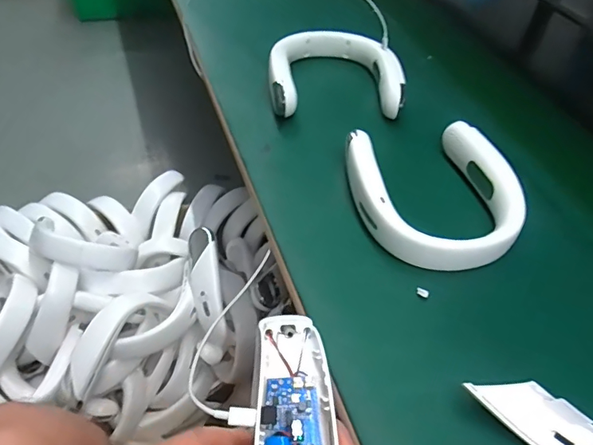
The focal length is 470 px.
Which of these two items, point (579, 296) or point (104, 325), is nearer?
point (579, 296)

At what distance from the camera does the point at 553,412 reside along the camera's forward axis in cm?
40.0

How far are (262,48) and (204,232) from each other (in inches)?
13.02

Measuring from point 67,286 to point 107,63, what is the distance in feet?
5.93

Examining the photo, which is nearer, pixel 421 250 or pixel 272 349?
pixel 272 349

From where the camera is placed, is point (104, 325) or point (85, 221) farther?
point (85, 221)

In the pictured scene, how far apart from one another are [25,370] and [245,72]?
2.096 feet

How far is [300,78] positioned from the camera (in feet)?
2.48

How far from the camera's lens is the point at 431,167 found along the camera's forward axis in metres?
0.67

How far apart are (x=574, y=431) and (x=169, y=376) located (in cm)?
65.6

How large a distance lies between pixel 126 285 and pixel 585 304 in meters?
0.69

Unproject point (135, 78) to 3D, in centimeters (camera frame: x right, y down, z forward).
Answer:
(-75.7, -67.4, 219.7)

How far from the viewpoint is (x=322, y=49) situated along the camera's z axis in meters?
0.78

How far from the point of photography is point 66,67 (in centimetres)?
221.4

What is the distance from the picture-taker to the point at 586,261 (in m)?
0.56

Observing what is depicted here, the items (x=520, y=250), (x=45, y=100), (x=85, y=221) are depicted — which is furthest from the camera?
(x=45, y=100)

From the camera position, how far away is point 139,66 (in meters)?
2.25

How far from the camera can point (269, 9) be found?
2.529 feet

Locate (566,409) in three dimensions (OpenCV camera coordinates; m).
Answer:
(0.227, 0.157, 0.394)

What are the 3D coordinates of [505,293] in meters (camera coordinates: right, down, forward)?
(0.251, 0.086, 0.562)

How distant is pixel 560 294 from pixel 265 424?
0.43 meters

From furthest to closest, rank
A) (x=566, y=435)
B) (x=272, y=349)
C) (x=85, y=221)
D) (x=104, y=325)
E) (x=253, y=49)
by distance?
(x=85, y=221), (x=253, y=49), (x=104, y=325), (x=566, y=435), (x=272, y=349)

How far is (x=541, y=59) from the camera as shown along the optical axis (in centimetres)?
171.0
